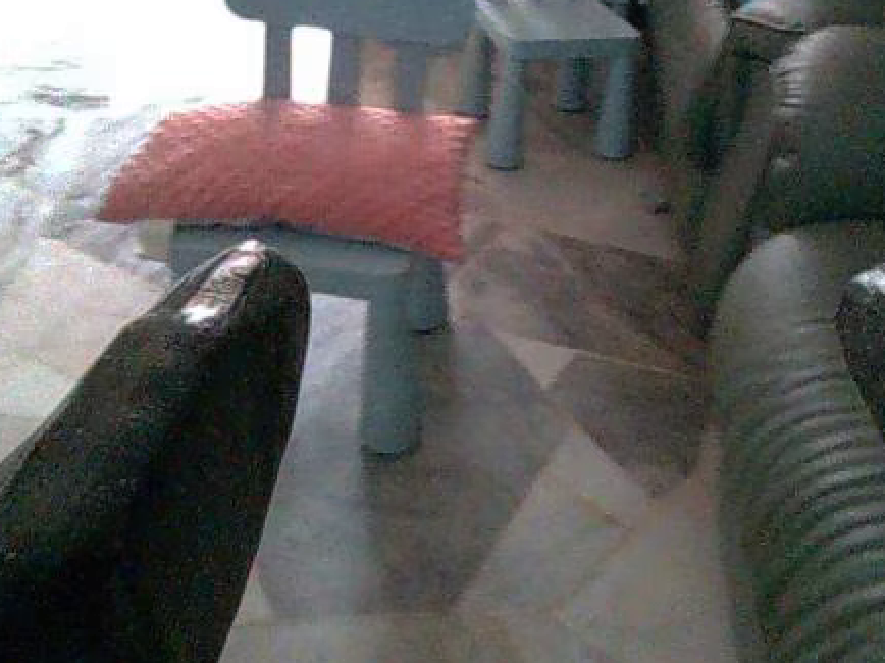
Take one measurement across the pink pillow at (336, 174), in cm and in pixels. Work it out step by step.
Real size ≈ 39.3 cm
Endpoints: (138, 152), (458, 188)
Apparent size = √((458 - 138)² + (188 - 152)²) = 322 px
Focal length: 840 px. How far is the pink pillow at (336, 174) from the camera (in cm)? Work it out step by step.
Depth = focal length · real size / apparent size = 840 · 39.3 / 322 = 102.5 cm
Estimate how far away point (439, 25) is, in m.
1.08
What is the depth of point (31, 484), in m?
0.06
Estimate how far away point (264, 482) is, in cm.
9.1
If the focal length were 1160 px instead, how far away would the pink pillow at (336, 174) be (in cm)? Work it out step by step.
Depth = focal length · real size / apparent size = 1160 · 39.3 / 322 = 141.6 cm
